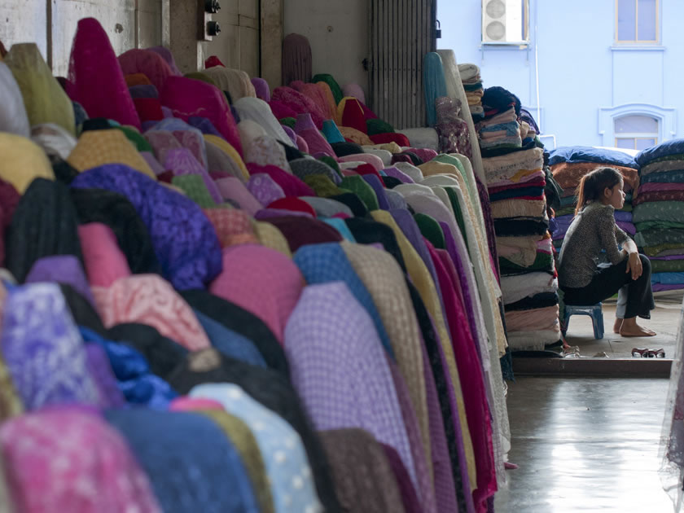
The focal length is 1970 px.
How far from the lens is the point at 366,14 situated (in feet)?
34.3

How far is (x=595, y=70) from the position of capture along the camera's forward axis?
25.4 meters

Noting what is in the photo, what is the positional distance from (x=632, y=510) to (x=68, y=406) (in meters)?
5.74

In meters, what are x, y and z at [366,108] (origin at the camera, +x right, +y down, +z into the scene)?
(0.11, -0.70, 9.30)

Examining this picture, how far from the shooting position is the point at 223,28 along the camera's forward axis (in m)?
10.1

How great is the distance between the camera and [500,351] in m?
5.75

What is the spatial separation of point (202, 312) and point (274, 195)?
4.97 ft

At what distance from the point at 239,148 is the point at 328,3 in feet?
19.9

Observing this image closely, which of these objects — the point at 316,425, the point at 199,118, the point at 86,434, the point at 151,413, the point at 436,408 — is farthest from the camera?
the point at 199,118

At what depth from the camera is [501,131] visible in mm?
10514

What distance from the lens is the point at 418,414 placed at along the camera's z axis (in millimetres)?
2562

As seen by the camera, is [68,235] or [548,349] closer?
[68,235]

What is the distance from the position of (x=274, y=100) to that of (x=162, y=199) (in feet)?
16.2

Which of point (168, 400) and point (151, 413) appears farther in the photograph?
point (168, 400)

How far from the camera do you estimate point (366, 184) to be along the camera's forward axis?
4.21 m

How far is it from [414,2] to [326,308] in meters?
8.07

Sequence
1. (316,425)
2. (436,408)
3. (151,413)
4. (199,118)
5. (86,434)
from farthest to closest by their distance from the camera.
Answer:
(199,118), (436,408), (316,425), (151,413), (86,434)

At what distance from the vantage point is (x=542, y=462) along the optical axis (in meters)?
7.81

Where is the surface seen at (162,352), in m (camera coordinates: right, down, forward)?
(-0.16, 0.09, 1.76)

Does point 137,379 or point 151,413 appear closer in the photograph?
point 151,413

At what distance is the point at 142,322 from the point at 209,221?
0.61 meters

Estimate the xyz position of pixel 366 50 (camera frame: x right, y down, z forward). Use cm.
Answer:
(13, -109, 1036)

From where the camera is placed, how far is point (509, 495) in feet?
23.2
